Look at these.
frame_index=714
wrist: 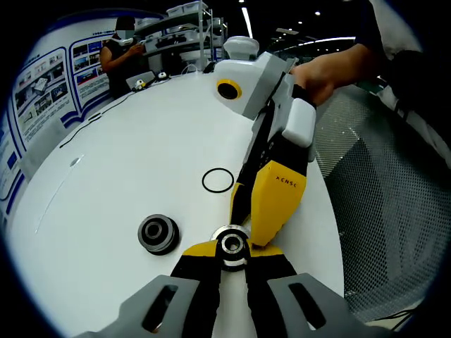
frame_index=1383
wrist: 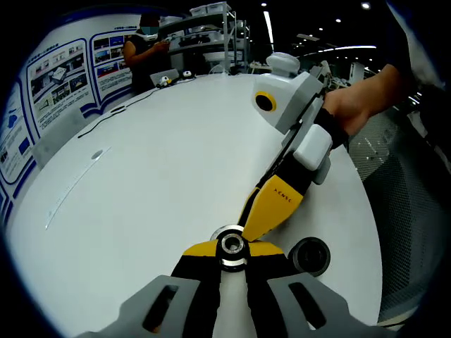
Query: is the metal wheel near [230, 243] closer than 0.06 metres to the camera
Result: No
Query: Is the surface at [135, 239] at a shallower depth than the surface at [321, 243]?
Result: No
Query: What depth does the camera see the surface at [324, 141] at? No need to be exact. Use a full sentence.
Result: The surface at [324, 141] has a depth from the camera of 0.09 metres.
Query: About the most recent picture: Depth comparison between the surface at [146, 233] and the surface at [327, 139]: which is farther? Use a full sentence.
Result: Comparing how far the surface at [146, 233] and the surface at [327, 139] are from the camera, the farther is the surface at [146, 233].
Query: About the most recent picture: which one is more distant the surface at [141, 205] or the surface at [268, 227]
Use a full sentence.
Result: Measured from the camera, the farther of the surface at [141, 205] and the surface at [268, 227] is the surface at [141, 205].
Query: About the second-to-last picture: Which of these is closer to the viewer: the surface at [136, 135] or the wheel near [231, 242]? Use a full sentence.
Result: The nearer to the camera, of the surface at [136, 135] and the wheel near [231, 242], is the wheel near [231, 242].
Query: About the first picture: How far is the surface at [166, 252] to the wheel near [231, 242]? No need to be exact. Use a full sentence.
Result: The estimated distance from the wheel near [231, 242] to the surface at [166, 252] is 0.07 metres.
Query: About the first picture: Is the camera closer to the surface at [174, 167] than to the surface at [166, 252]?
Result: No
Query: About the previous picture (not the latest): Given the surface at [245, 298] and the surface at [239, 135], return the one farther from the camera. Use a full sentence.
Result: Between the surface at [239, 135] and the surface at [245, 298], the one that lies farther from the camera is the surface at [239, 135].
